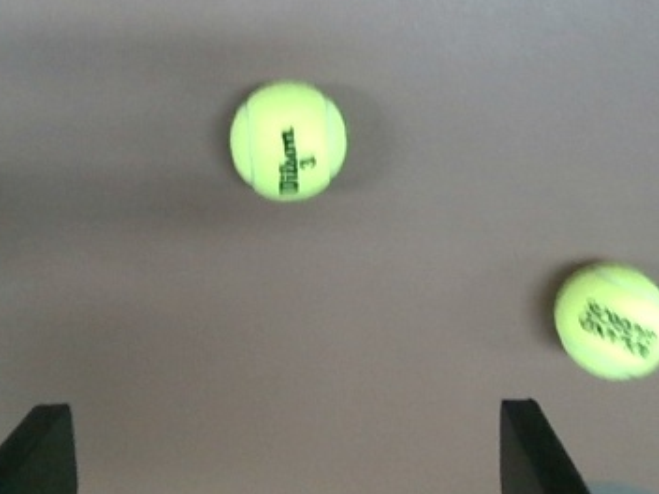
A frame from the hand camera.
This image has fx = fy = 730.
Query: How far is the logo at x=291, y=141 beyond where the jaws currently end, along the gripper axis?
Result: ~24.6 centimetres
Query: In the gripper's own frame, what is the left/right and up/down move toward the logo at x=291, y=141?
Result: 1.2 centimetres to the left, 3.8 centimetres up
